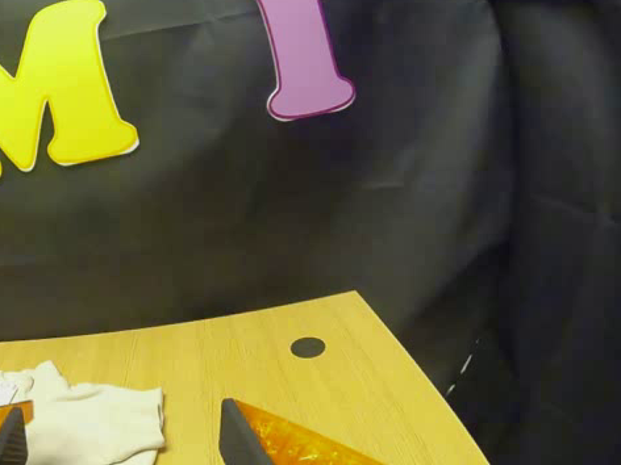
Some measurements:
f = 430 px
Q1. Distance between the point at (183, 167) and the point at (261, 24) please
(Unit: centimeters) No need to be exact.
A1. 31

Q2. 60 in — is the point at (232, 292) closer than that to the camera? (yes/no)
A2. Yes.

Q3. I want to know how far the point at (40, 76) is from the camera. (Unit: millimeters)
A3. 536

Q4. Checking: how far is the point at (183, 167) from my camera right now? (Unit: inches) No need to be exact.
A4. 26

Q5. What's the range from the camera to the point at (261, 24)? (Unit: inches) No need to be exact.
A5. 25

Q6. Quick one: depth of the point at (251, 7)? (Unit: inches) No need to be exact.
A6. 25

